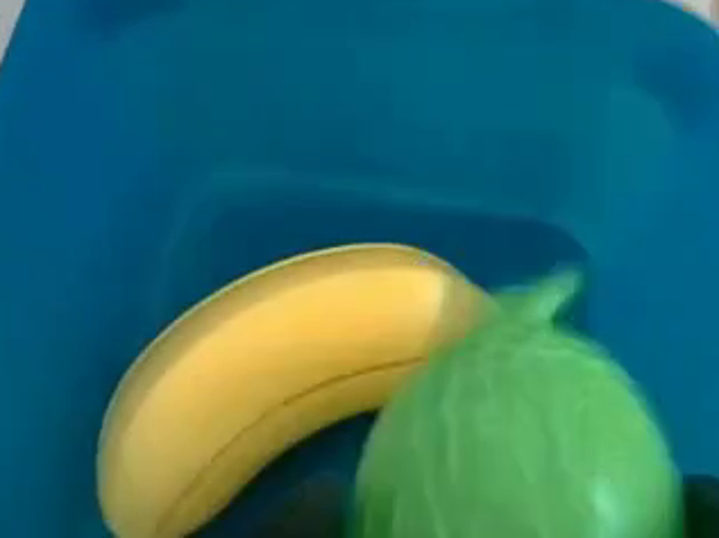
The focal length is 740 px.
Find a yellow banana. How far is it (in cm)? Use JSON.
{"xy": [273, 384], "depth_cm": 14.2}
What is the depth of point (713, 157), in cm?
14.1
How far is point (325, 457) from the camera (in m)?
0.168
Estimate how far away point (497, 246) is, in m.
0.185
